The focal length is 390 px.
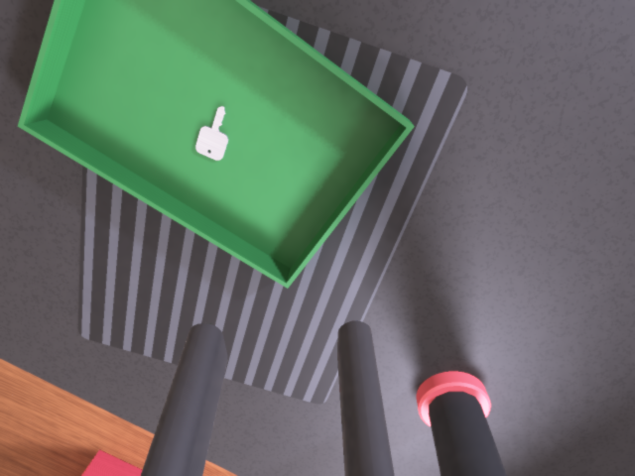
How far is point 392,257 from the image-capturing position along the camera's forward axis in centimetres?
43.1

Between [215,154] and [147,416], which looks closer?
[215,154]

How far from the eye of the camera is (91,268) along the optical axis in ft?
1.536

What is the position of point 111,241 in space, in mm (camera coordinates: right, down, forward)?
(-238, 4, 449)

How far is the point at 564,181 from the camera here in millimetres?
380

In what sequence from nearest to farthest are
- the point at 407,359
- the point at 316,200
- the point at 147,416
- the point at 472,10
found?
the point at 472,10 → the point at 316,200 → the point at 407,359 → the point at 147,416

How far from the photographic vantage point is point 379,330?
47.7 centimetres

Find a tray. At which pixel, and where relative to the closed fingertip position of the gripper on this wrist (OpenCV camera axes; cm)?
(173,85), offset (-12.3, -17.8, 23.3)

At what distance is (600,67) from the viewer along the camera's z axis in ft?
1.099

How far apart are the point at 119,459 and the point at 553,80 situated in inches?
90.45

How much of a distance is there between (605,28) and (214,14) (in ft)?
1.078

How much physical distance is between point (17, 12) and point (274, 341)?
0.425 meters

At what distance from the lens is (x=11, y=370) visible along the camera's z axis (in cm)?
168.5

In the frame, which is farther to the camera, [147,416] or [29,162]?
[147,416]

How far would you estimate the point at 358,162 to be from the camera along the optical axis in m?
0.383

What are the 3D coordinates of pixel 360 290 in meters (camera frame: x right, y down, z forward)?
(0.050, 0.061, 0.452)

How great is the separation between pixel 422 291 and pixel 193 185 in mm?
278

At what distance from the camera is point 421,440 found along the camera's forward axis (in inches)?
21.95

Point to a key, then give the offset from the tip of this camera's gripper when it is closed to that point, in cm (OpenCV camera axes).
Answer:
[213,138], offset (-9.0, -13.2, 24.9)
